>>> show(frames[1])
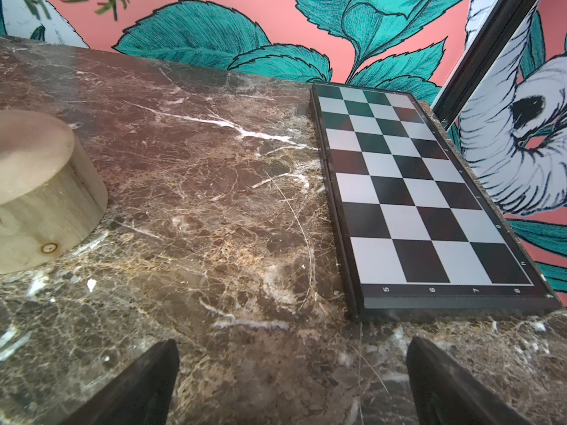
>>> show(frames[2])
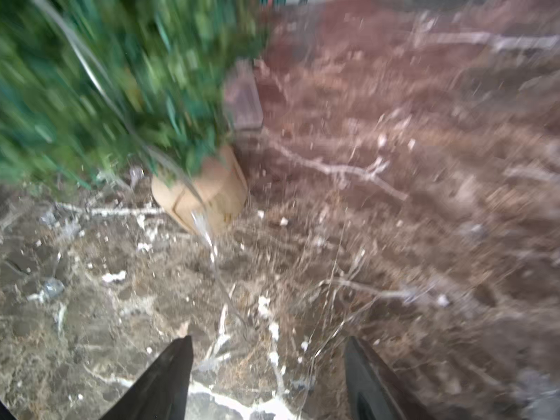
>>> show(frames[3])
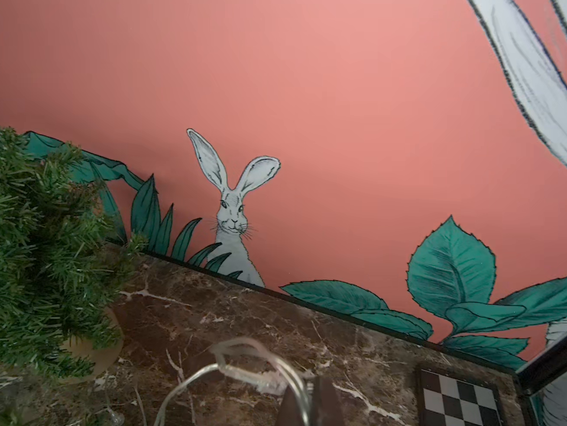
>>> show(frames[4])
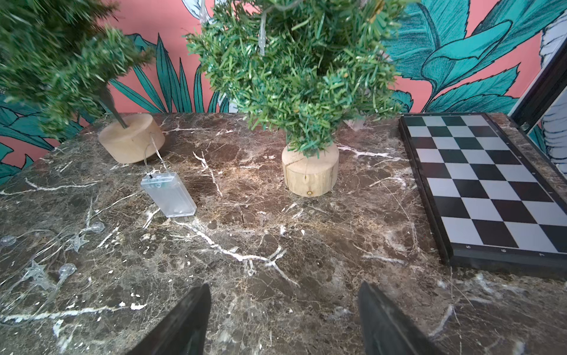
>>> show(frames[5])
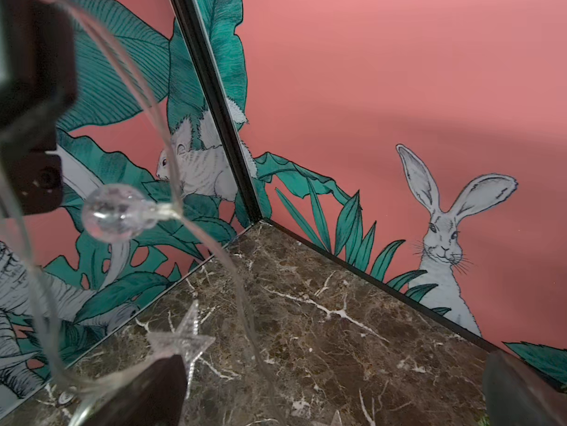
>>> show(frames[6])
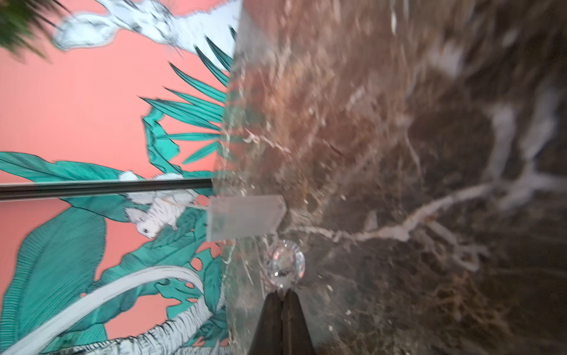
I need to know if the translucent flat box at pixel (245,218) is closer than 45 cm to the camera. Yep.
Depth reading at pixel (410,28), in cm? Roughly 8.6 cm from the viewpoint.
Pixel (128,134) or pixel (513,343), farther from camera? Pixel (128,134), I'd say.
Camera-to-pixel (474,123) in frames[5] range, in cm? Pixel (474,123) in frames[5] sits about 34.6 cm away.
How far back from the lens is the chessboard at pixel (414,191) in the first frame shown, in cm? The depth is 20.8 cm.
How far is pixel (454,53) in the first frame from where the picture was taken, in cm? Estimated at 37.6 cm.
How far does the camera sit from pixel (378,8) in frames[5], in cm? Estimated at 36.4 cm.
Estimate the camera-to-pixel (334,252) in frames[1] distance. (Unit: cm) Estimated at 19.4 cm.
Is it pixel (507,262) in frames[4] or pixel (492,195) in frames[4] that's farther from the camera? Pixel (492,195) in frames[4], by depth.
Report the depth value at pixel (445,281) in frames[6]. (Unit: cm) 8.0 cm.
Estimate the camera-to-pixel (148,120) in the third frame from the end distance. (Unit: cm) Depth: 42.9 cm.
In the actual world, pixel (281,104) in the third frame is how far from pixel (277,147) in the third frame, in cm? I'd say 6.5 cm.
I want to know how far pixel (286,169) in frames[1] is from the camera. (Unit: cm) 24.9 cm or so.
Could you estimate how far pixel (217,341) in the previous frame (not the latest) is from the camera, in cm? Looks like 62.3 cm.
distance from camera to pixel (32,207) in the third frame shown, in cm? It's 31.5 cm away.
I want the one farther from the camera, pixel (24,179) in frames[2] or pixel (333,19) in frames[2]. Pixel (333,19) in frames[2].
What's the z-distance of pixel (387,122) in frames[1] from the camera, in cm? 27.5 cm from the camera.
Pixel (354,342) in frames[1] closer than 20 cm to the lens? Yep.
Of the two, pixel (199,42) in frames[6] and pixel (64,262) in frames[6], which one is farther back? Pixel (64,262) in frames[6] is farther.
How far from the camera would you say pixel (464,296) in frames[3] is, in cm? It's 52.0 cm away.
